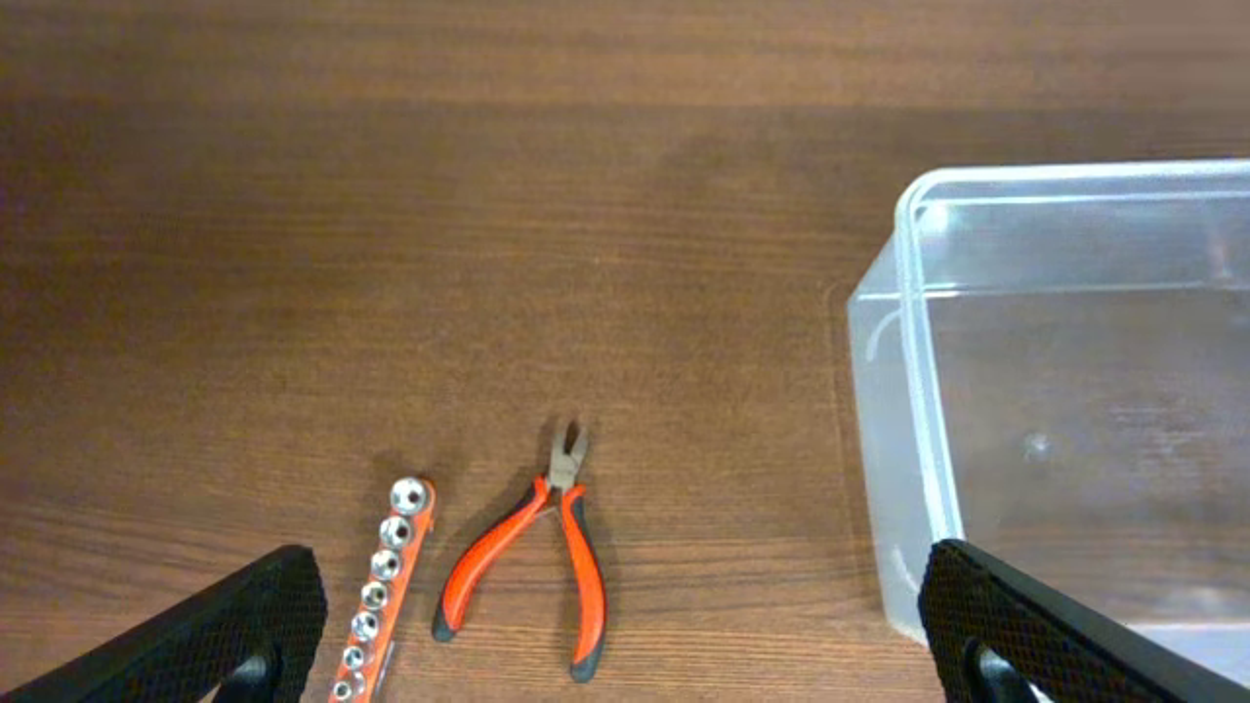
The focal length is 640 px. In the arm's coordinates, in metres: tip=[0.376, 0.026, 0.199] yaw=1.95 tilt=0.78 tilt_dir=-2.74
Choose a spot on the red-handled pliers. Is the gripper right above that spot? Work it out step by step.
Red-handled pliers: pixel (504, 530)
Spot straight below the gripper: (634, 569)
Gap right in the image ≈ -0.058 m
Gap up in the image ≈ 0.017 m
Image right, in the arm's axes = (cos(yaw), sin(yaw)) = (cos(1.95), sin(1.95)) = (-0.370, 0.929)
Image up, in the arm's axes = (-sin(yaw), cos(yaw)) = (-0.929, -0.370)
Move = gap right * image right + gap up * image up = -0.058 * (-0.370, 0.929) + 0.017 * (-0.929, -0.370) = (0.006, -0.060) m
New position = tip + move = (0.376, 0.026) + (0.006, -0.060) = (0.382, -0.034) m
Length of the move = sqrt(0.006^2 + (-0.060)^2) = 0.060 m
Lined up (within 0.02 m)? 0.060 >= 0.02, so no
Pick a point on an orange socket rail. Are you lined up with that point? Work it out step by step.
Orange socket rail: pixel (411, 520)
Spot straight below the gripper: (634, 569)
Gap right in the image ≈ -0.100 m
Gap up in the image ≈ 0.020 m
Image right, in the arm's axes = (cos(yaw), sin(yaw)) = (cos(1.95), sin(1.95)) = (-0.370, 0.929)
Image up, in the arm's axes = (-sin(yaw), cos(yaw)) = (-0.929, -0.370)
Move = gap right * image right + gap up * image up = -0.100 * (-0.370, 0.929) + 0.020 * (-0.929, -0.370) = (0.018, -0.100) m
New position = tip + move = (0.376, 0.026) + (0.018, -0.100) = (0.394, -0.074) m
Length of the move = sqrt(0.018^2 + (-0.100)^2) = 0.102 m
Lined up (within 0.02 m)? 0.102 >= 0.02, so no
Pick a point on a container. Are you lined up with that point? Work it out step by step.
Container: pixel (1047, 311)
Spot straight below the gripper: (634, 569)
Gap right in the image ≈ 0.212 m
Gap up in the image ≈ 0.127 m
Image right, in the arm's axes = (cos(yaw), sin(yaw)) = (cos(1.95), sin(1.95)) = (-0.370, 0.929)
Image up, in the arm's axes = (-sin(yaw), cos(yaw)) = (-0.929, -0.370)
Move = gap right * image right + gap up * image up = 0.212 * (-0.370, 0.929) + 0.127 * (-0.929, -0.370) = (-0.196, 0.150) m
New position = tip + move = (0.376, 0.026) + (-0.196, 0.150) = (0.180, 0.176) m
Length of the move = sqrt((-0.196)^2 + 0.150^2) = 0.247 m
Lined up (within 0.02 m)? 0.247 >= 0.02, so no
